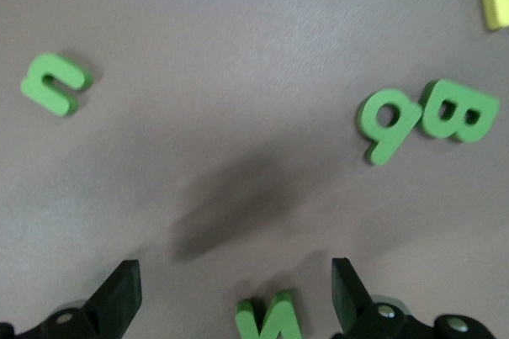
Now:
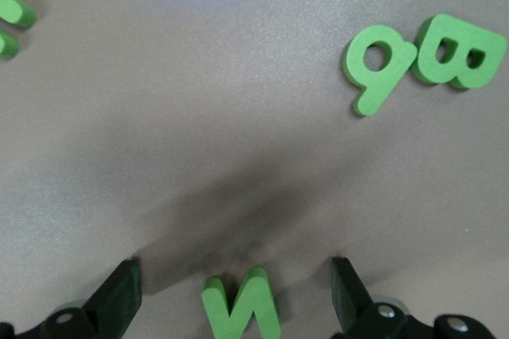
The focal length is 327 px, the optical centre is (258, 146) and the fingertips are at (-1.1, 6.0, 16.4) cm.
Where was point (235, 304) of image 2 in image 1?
[264, 324]
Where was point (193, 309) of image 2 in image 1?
[227, 329]
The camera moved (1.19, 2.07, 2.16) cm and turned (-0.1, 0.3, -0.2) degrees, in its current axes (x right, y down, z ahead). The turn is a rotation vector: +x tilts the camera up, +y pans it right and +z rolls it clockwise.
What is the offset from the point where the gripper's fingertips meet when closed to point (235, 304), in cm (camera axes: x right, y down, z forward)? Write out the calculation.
Match in image 1: (264, 324)
Lens distortion: small
Corrected for the turn = (264, 324) rotated by (0.1, -0.3, 0.2) degrees = (262, 323)
Disparity in x = 262 - 235 = 27 px
Pixels from centre = 262 - 258 = 4 px
Depth = (focal length * move right - pixels from centre * move ahead) / disparity = (327 * 1.19 - 4 * 2.16) / 27 = (389.13 - 8.64) / 27 = 380.49 / 27 = 14.1 cm
Right of the camera = (x - centre x) * depth / focal length = (235 - 258) * 14.1 / 327 = -1.0 cm
Down from the camera = (y - centre y) * depth / focal length = (304 - 146) * 14.1 / 327 = 6.8 cm
Offset = (right, down, depth) - fingertips = (-1.0, 6.8, 14.1) - (-1.1, 6.0, 16.4) = (0.1, 0.8, -2.3) cm
Between the fingers? yes
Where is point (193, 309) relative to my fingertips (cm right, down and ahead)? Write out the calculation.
Match in image 1: (227, 329)
Lens distortion: small
Corrected for the turn = (227, 329) rotated by (0.1, -0.3, 0.2) degrees = (225, 328)
Disparity in x = 225 - 193 = 32 px
Pixels from centre = 225 - 258 = -33 px
Depth = (focal length * move right - pixels from centre * move ahead) / disparity = (327 * 1.19 - (-33) * 2.16) / 32 = (389.13 - (-71.28)) / 32 = 460.41 / 32 = 14.4 cm
Right of the camera = (x - centre x) * depth / focal length = (193 - 258) * 14.4 / 327 = -2.9 cm
Down from the camera = (y - centre y) * depth / focal length = (309 - 146) * 14.4 / 327 = 7.2 cm
Offset = (right, down, depth) - fingertips = (-2.9, 7.2, 14.4) - (-1.1, 6.0, 16.4) = (-1.8, 1.2, -2.0) cm
Between the fingers? maybe
